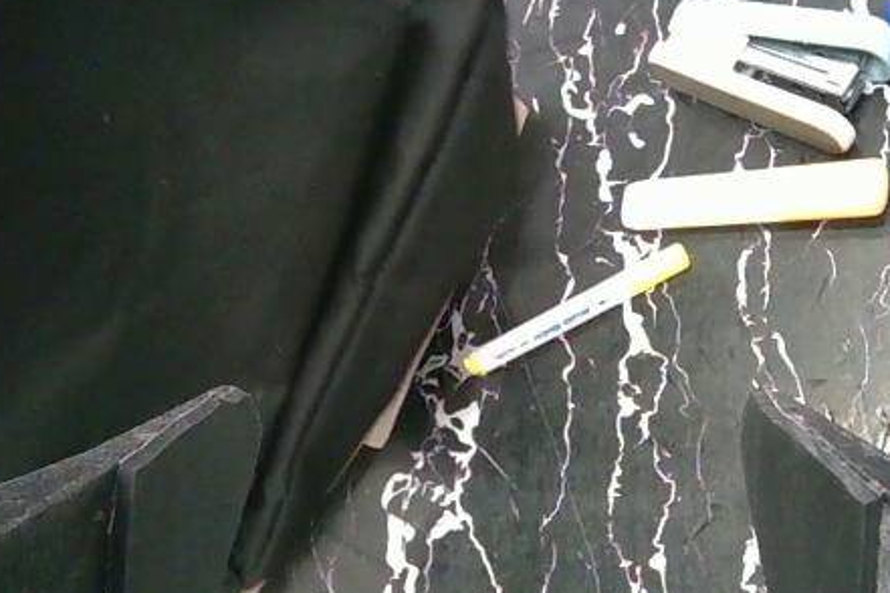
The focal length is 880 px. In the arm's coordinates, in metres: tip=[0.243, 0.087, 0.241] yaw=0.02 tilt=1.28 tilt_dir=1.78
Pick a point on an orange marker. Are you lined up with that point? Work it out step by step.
Orange marker: pixel (751, 196)
Going straight down, the gripper lands at: (836, 526)
Error right in the picture ≈ -0.014 m
Error up in the picture ≈ 0.138 m
Picture right, in the arm's axes = (cos(yaw), sin(yaw)) = (cos(0.02), sin(0.02)) = (1.000, 0.020)
Picture up, in the arm's axes = (-sin(yaw), cos(yaw)) = (-0.020, 1.000)
Move = error right * picture right + error up * picture up = -0.014 * (1.000, 0.020) + 0.138 * (-0.020, 1.000) = (-0.017, 0.138) m
Target = tip + move = (0.243, 0.087) + (-0.017, 0.138) = (0.226, 0.225) m
Distance to move = sqrt((-0.017)^2 + 0.138^2) = 0.139 m
Lined up (within 0.02 m)? 0.139 >= 0.02, so no
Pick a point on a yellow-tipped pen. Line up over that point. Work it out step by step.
Yellow-tipped pen: pixel (580, 307)
Going straight down, the gripper lands at: (836, 526)
Error right in the picture ≈ -0.104 m
Error up in the picture ≈ 0.108 m
Picture right, in the arm's axes = (cos(yaw), sin(yaw)) = (cos(0.02), sin(0.02)) = (1.000, 0.020)
Picture up, in the arm's axes = (-sin(yaw), cos(yaw)) = (-0.020, 1.000)
Move = error right * picture right + error up * picture up = -0.104 * (1.000, 0.020) + 0.108 * (-0.020, 1.000) = (-0.106, 0.106) m
Target = tip + move = (0.243, 0.087) + (-0.106, 0.106) = (0.137, 0.193) m
Distance to move = sqrt((-0.106)^2 + 0.106^2) = 0.150 m
Lined up already (within 0.02 m)? 0.150 >= 0.02, so no
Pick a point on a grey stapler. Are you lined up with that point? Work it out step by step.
Grey stapler: pixel (782, 55)
Going straight down, the gripper lands at: (836, 526)
Error right in the picture ≈ 0.009 m (measured parallel to the ground, though from here the point appears left of the landing spot)
Error up in the picture ≈ 0.196 m
Picture right, in the arm's axes = (cos(yaw), sin(yaw)) = (cos(0.02), sin(0.02)) = (1.000, 0.020)
Picture up, in the arm's axes = (-sin(yaw), cos(yaw)) = (-0.020, 1.000)
Move = error right * picture right + error up * picture up = 0.009 * (1.000, 0.020) + 0.196 * (-0.020, 1.000) = (0.005, 0.196) m
Target = tip + move = (0.243, 0.087) + (0.005, 0.196) = (0.248, 0.283) m
Distance to move = sqrt(0.005^2 + 0.196^2) = 0.196 m
Lined up (within 0.02 m)? 0.196 >= 0.02, so no
